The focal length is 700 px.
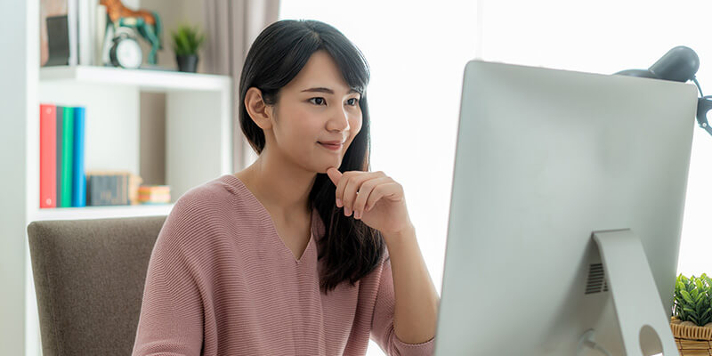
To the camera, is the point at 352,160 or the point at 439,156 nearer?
the point at 352,160

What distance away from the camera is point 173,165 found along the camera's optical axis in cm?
303

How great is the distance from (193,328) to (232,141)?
1.79 m

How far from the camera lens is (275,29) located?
3.98ft

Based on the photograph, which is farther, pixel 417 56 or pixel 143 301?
pixel 417 56

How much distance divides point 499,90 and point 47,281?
0.84 m

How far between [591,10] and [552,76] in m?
1.57

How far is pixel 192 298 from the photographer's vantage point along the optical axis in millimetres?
1106

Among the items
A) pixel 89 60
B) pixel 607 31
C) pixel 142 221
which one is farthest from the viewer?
pixel 89 60

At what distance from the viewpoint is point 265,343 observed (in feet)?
3.83

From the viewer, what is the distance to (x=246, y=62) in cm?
124

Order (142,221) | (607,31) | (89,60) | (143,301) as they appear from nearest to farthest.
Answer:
1. (143,301)
2. (142,221)
3. (607,31)
4. (89,60)

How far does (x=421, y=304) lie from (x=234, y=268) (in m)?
0.33

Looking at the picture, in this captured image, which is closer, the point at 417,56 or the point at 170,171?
the point at 417,56

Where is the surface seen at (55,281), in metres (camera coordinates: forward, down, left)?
(1.17, 0.17, 0.51)

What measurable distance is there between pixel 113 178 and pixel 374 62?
106cm

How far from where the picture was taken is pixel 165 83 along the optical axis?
8.65 feet

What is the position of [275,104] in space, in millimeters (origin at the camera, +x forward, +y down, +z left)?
(1215, -128, 140)

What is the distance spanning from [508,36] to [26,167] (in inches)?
63.9

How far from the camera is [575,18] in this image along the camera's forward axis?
7.30ft

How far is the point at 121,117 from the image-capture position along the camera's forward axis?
2832 mm

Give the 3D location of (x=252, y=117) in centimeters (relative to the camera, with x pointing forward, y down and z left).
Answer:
(125, -11, 19)

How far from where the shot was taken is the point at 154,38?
9.08ft
